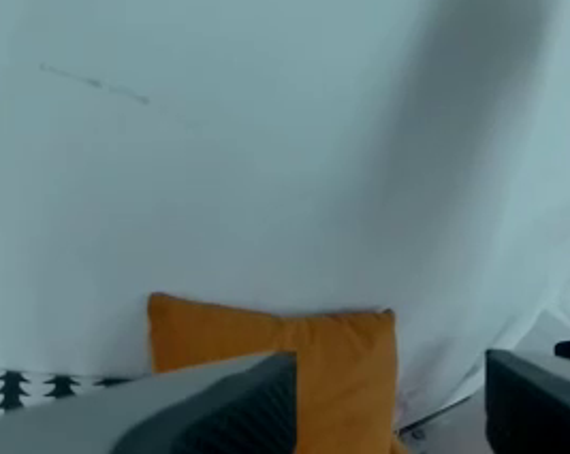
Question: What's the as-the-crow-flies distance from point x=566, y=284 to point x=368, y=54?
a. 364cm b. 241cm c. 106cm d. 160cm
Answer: c. 106cm

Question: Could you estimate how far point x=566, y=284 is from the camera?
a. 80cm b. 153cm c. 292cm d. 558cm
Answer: a. 80cm

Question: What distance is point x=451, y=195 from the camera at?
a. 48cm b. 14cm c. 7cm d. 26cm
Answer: a. 48cm

